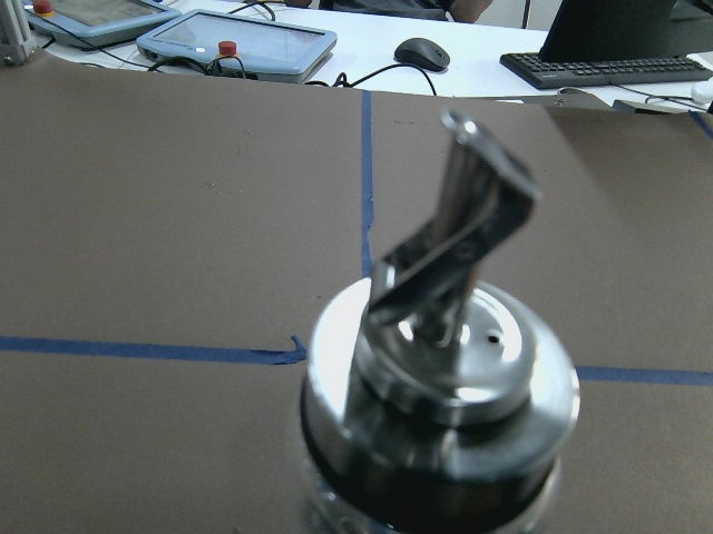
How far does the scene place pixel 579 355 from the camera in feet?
1.063

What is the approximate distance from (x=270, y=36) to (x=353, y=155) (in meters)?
0.568

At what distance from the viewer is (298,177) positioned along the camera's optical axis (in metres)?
0.450

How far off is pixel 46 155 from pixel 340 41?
72.0 cm

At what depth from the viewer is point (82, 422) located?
259mm

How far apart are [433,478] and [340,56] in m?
0.966

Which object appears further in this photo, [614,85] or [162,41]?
[614,85]

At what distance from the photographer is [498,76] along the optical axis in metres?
0.964

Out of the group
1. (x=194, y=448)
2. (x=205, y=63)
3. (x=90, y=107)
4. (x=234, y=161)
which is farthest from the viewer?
(x=205, y=63)

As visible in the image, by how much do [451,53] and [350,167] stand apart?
688mm

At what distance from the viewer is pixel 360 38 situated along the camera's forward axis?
1.055 m

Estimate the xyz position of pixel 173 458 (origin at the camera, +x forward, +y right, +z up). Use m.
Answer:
(0.248, -0.089, -0.094)

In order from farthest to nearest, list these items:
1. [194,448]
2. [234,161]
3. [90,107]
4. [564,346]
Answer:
1. [90,107]
2. [234,161]
3. [564,346]
4. [194,448]

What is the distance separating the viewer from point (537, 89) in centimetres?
93.8

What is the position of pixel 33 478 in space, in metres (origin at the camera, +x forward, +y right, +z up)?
(0.235, -0.148, -0.098)

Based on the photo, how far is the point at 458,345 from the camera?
11.2cm

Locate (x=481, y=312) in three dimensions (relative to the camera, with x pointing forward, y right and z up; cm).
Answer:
(11.9, 2.9, -1.1)

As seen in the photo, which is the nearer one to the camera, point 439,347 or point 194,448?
point 439,347

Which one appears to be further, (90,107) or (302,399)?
(90,107)

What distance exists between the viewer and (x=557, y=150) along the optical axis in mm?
535

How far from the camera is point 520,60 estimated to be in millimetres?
1005

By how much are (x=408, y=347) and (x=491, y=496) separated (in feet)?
0.114

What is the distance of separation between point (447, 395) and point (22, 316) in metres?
0.295
